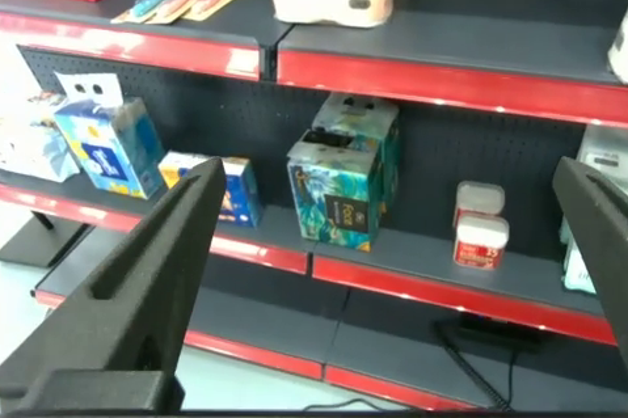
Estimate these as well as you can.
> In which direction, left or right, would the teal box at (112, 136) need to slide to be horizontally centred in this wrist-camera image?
right
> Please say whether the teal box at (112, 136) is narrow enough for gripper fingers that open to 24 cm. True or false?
true
